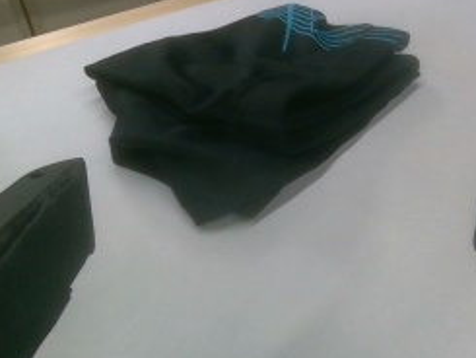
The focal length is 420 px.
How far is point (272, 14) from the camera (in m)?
0.364
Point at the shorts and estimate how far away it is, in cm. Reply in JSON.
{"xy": [257, 98], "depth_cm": 22.0}
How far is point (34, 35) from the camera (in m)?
1.378
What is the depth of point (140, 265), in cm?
18.9
